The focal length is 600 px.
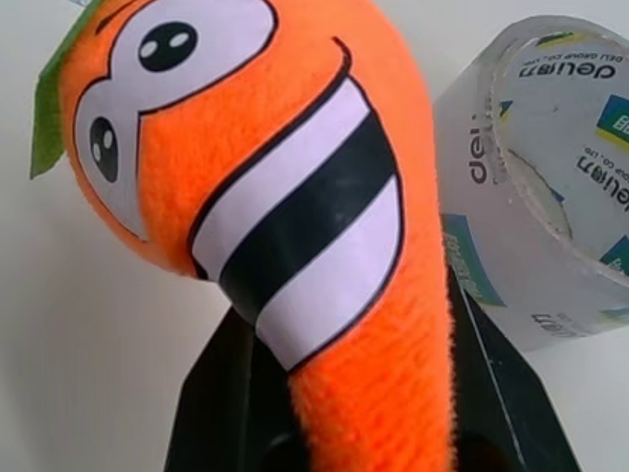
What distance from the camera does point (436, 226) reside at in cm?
6.7

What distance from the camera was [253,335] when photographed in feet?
0.240

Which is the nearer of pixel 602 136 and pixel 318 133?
pixel 318 133

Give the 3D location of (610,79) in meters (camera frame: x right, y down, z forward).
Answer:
(0.087, -0.046, 0.176)

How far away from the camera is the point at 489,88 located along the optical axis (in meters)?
0.149

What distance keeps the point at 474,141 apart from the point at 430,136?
82 mm

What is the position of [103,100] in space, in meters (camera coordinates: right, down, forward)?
(-0.026, -0.017, 0.072)

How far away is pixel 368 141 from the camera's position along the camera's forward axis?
0.062 m

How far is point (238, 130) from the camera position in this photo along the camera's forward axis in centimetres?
6.1

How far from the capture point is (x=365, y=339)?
57 mm

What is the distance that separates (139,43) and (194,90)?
0.041ft

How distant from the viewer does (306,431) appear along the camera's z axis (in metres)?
0.059

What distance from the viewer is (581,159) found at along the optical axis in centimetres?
19.0

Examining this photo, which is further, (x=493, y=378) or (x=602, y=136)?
(x=602, y=136)

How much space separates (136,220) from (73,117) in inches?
0.77

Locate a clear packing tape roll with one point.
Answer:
(601, 179)

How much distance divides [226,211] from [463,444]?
3.3cm
